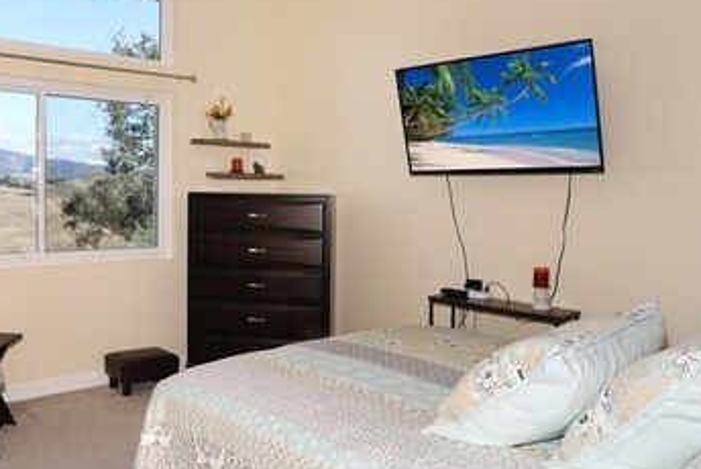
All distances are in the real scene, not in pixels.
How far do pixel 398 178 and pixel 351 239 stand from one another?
0.58 metres

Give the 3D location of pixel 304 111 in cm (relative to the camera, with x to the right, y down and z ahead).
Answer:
(-36, -92, 511)

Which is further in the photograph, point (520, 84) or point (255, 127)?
point (255, 127)

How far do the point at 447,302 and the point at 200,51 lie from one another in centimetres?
249

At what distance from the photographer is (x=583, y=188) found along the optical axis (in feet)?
12.1

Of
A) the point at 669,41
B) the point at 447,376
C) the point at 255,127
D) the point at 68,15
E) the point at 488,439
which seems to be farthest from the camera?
the point at 255,127

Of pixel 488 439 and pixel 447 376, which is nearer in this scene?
pixel 488 439

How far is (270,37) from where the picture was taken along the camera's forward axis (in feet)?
17.2

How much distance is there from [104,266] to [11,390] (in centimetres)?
97

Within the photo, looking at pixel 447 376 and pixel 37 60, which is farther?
pixel 37 60

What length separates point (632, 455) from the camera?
1.52m

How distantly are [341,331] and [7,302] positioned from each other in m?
2.25

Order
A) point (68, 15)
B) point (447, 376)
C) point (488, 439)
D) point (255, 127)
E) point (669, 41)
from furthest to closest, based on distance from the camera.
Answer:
point (255, 127)
point (68, 15)
point (669, 41)
point (447, 376)
point (488, 439)

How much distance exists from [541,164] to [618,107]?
0.45m

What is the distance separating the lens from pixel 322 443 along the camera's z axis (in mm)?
1763

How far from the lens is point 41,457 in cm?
307

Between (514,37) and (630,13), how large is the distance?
2.02ft

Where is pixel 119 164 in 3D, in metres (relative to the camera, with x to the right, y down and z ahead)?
(-1.58, -0.48, 4.50)

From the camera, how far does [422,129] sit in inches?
160

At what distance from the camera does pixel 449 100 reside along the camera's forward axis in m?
3.89

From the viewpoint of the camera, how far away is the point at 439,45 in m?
4.27

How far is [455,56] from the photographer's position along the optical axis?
420cm

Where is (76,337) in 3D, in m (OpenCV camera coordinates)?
(-1.78, 0.67, 4.23)
